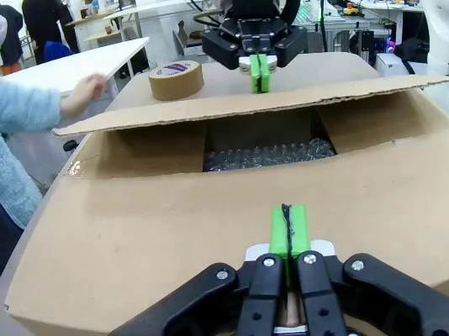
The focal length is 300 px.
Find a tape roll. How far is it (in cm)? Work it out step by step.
Position in the image: (174, 81)
Edge pixels: (151, 87), (202, 74)
Apparent size = sqrt((202 - 151)**2 + (87 - 74)**2) = 53 px
Physical size ~ 10.9 cm
Depth = focal length * physical size / apparent size = 300 * 10.9 / 53 = 61.7 cm
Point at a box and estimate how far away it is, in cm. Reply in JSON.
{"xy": [412, 195], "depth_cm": 17.7}
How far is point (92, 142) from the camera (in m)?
0.26
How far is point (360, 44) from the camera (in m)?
2.04
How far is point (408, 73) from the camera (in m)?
1.84
